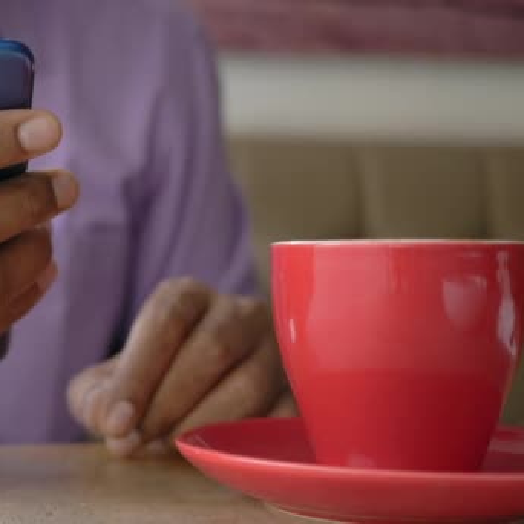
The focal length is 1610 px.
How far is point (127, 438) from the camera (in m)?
0.613
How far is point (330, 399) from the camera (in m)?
0.495
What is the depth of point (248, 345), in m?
0.670
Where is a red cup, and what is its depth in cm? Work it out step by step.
Pixel: (400, 345)
Edges: (278, 339), (520, 351)
Size in the image = √((520 - 278)² + (351 - 339)²) = 242 px
Real size ≈ 7.2 cm
Distance = focal length × real size / size in the image = 1610 × 7.2 / 242 = 47.9 cm
